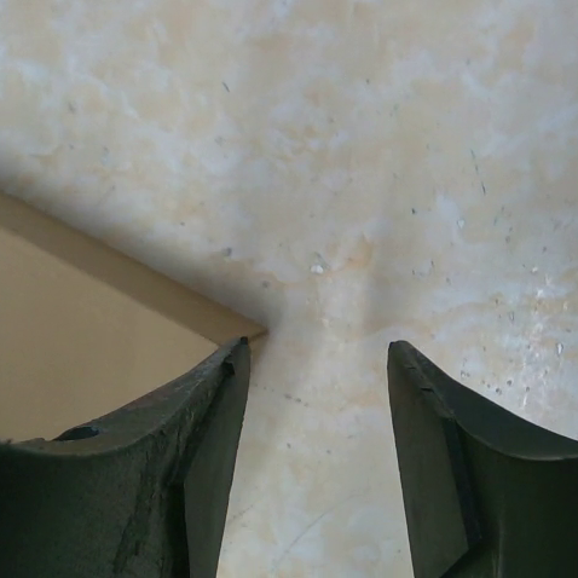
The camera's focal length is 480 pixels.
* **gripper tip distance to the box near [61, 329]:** 17.9 centimetres
